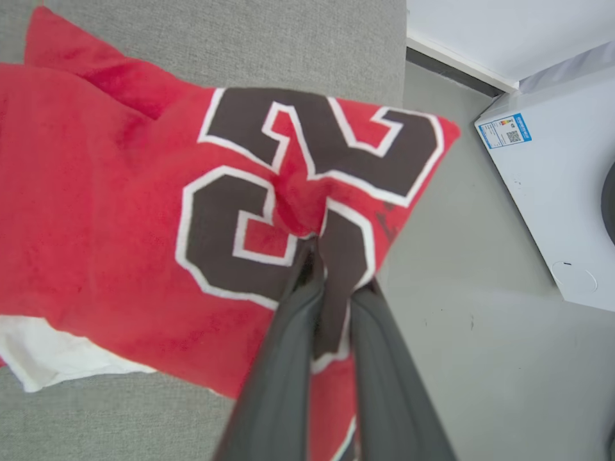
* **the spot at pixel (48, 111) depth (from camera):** 14.0 cm.
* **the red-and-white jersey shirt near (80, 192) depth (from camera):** 14.2 cm.
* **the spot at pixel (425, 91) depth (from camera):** 72.2 cm.
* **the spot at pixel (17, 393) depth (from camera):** 16.9 cm.
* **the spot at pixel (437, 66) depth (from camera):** 69.0 cm.
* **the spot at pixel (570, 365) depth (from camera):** 85.5 cm.
